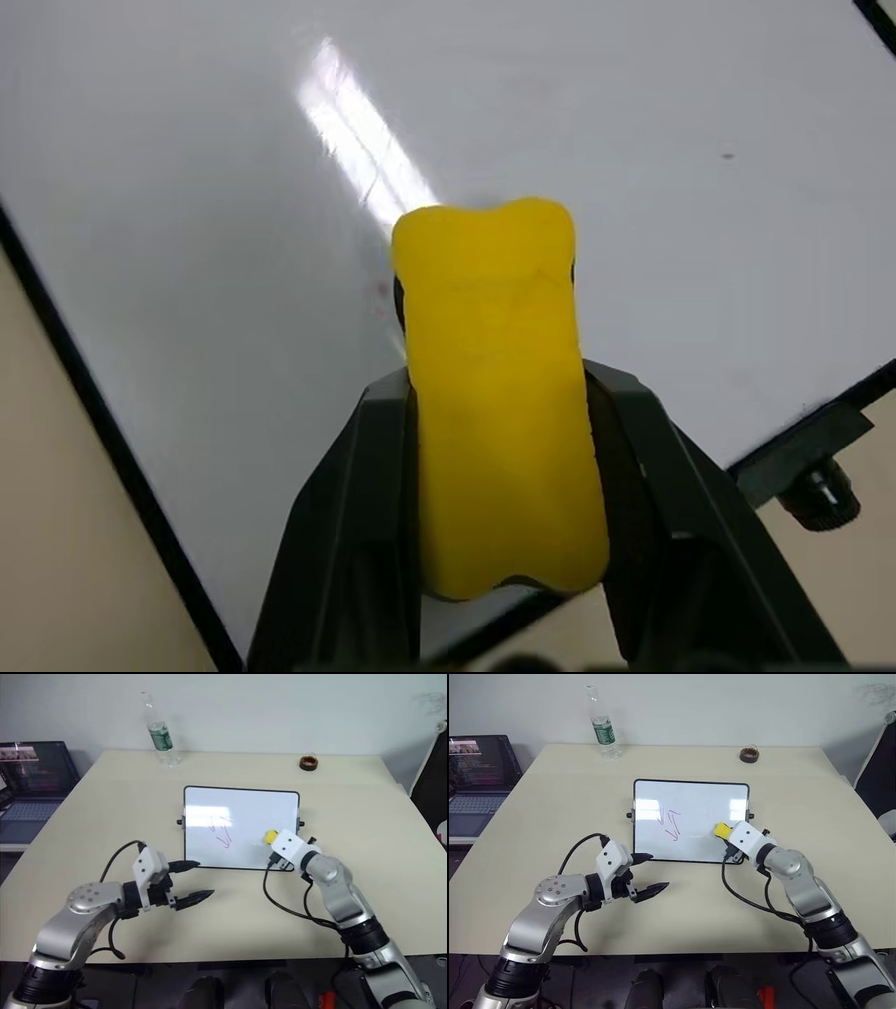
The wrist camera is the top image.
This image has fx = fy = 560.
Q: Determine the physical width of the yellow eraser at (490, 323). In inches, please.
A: About 1.0 inches
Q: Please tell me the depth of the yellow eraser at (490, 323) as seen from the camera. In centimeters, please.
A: About 8.5 centimeters
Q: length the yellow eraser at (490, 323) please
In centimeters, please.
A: About 5.8 centimeters
